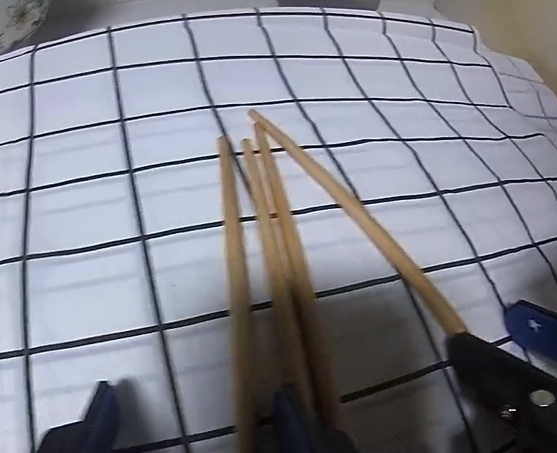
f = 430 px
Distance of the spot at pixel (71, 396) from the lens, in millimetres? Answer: 113 mm
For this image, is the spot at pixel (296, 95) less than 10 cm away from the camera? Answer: No
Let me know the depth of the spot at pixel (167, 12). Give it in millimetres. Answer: 312 mm
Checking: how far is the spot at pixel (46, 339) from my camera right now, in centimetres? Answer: 12 cm
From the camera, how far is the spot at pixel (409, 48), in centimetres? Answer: 28 cm
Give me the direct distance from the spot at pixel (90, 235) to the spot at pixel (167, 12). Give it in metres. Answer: 0.24 m
